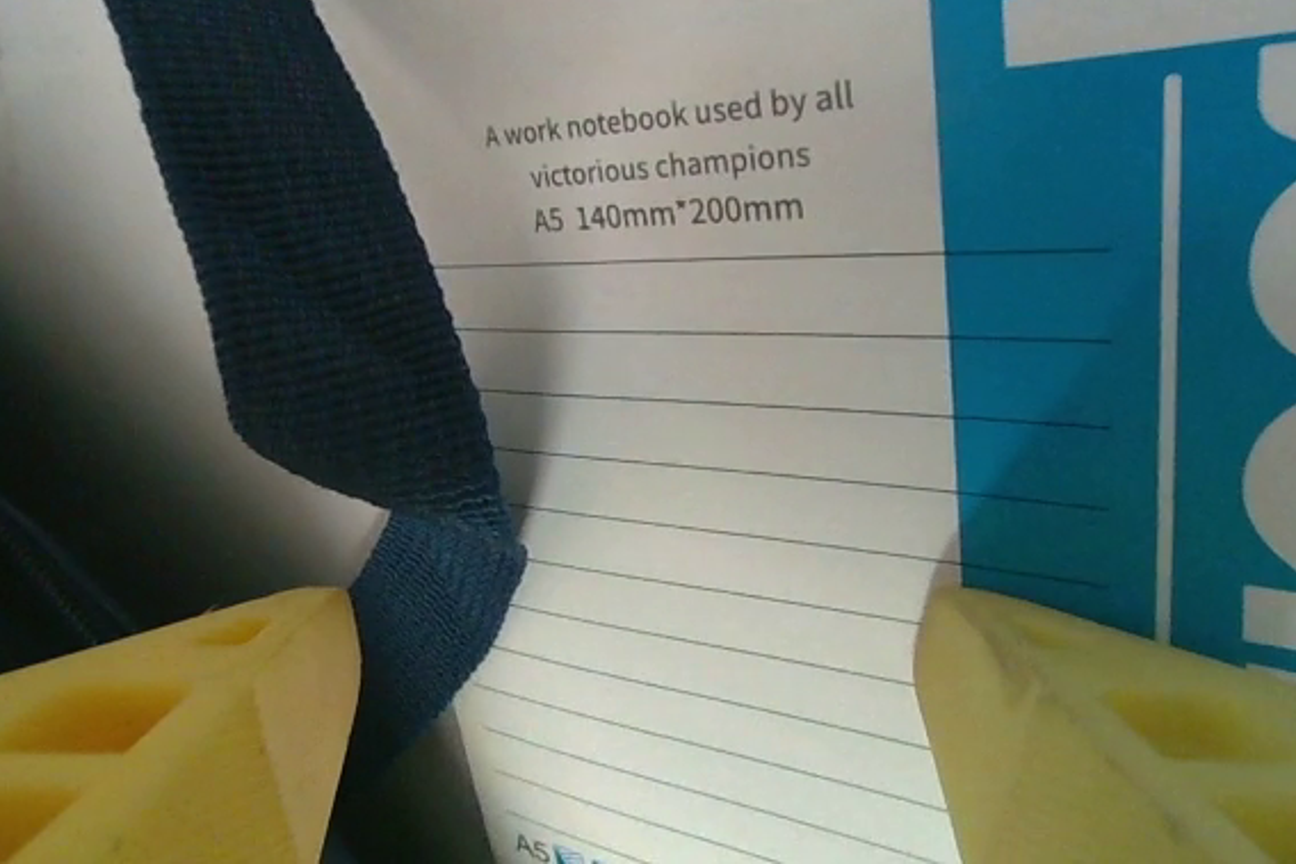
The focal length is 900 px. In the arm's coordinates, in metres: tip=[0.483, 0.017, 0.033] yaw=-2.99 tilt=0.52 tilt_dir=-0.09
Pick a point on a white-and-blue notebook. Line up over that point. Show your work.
White-and-blue notebook: at (817, 343)
Where the gripper would land: (697, 572)
Error right in the picture ≈ 0.013 m
Error up in the picture ≈ 0.031 m
Picture right, in the arm's axes = (cos(yaw), sin(yaw)) = (cos(-2.99), sin(-2.99)) = (-0.989, -0.151)
Picture up, in the arm's axes = (-sin(yaw), cos(yaw)) = (0.151, -0.989)
Move = error right · picture right + error up · picture up = 0.013 · (-0.989, -0.151) + 0.031 · (0.151, -0.989) = (-0.008, -0.033) m
Target = tip + move = (0.483, 0.017) + (-0.008, -0.033) = (0.475, -0.016) m
Distance to move = √((-0.008)² + (-0.033)²) = 0.034 m
Lined up before the move (within 0.02 m)? 0.034 ≥ 0.02, so no
